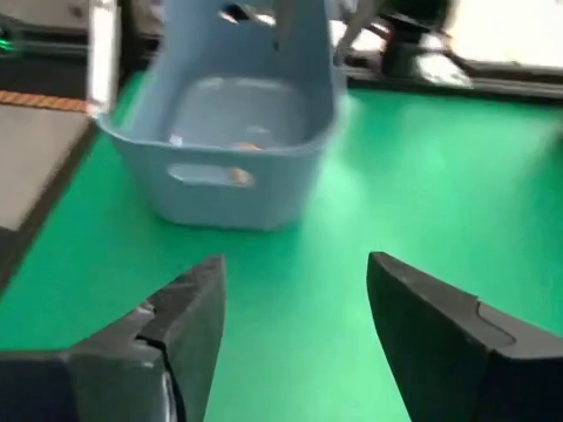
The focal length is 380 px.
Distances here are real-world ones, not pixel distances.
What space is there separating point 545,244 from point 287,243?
9.50 inches

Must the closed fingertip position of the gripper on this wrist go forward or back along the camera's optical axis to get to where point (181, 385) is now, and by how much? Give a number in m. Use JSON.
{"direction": "back", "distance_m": 0.044}

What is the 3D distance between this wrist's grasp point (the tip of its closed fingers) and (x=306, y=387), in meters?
0.201

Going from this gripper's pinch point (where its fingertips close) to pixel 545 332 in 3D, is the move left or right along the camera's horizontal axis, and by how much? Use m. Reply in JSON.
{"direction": "right", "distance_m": 0.041}

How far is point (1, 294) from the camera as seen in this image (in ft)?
1.003

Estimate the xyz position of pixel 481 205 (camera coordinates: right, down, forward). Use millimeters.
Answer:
(200, -5, 394)

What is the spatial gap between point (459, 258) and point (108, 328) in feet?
1.143

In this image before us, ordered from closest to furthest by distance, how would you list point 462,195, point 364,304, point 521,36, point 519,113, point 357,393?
point 357,393 < point 364,304 < point 462,195 < point 519,113 < point 521,36

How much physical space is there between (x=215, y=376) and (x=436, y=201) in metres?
0.271

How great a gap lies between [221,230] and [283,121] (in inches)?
6.84

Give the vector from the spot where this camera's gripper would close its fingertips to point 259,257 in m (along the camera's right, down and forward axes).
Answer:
(-0.024, 0.024, 0.233)

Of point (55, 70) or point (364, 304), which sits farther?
point (55, 70)

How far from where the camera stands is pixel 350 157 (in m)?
0.427

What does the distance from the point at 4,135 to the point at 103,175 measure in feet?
0.505

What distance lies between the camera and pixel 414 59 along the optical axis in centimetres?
48.9

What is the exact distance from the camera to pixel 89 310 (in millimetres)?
302

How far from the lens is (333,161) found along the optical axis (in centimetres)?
42.4

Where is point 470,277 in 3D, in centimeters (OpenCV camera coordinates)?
(16.5, 5.8, 34.2)

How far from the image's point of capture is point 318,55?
416mm

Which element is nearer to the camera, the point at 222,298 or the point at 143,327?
the point at 143,327

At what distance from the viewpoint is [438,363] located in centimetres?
7.3

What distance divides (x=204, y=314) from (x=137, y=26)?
50.3cm

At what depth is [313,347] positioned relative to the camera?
0.970 ft

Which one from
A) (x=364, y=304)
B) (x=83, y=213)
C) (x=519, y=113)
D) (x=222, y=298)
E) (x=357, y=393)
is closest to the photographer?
(x=222, y=298)

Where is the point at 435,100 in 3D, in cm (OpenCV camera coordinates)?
(19.8, -14.3, 50.3)

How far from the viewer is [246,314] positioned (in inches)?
12.13
